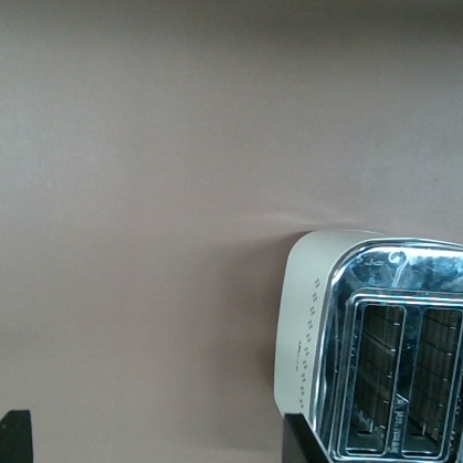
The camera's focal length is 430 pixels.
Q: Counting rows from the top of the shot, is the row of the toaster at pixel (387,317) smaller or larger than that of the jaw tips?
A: Smaller
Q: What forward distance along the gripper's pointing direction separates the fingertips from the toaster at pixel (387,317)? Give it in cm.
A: About 21.6 centimeters
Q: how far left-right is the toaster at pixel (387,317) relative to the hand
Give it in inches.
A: 7.5 inches right
